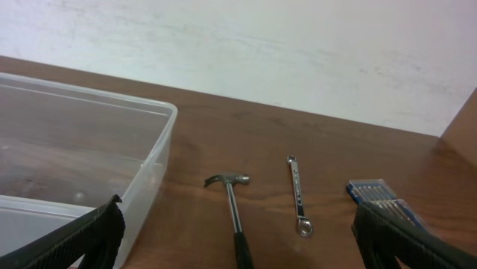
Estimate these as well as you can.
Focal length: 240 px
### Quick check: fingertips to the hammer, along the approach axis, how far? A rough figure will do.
23 cm

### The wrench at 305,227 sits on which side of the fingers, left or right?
Right

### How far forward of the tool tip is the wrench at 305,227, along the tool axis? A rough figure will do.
16 cm

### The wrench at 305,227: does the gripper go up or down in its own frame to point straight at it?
Down

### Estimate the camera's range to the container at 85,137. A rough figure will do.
35 cm

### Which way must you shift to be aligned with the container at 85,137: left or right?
Left

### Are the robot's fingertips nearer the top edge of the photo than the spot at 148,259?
Yes

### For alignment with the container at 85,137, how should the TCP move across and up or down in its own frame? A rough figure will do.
22 cm left and 8 cm down

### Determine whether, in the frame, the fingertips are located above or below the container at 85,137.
Below

